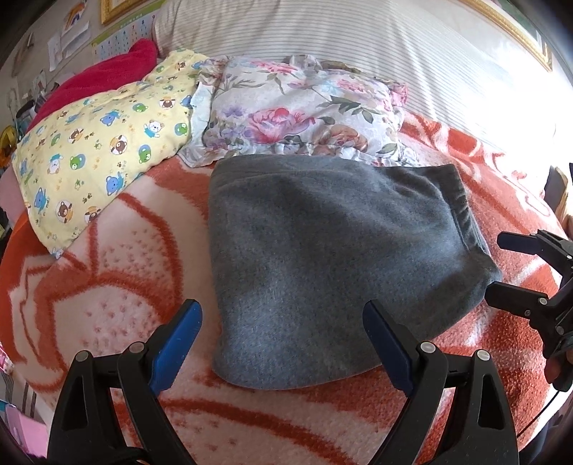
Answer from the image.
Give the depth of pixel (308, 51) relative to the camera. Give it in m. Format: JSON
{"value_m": 0.368}
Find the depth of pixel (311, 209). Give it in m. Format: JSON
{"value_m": 0.191}
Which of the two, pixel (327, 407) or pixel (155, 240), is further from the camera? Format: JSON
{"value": "pixel (155, 240)"}
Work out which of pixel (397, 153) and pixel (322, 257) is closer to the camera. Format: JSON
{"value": "pixel (322, 257)"}
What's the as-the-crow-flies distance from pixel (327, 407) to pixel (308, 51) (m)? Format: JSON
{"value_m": 0.621}
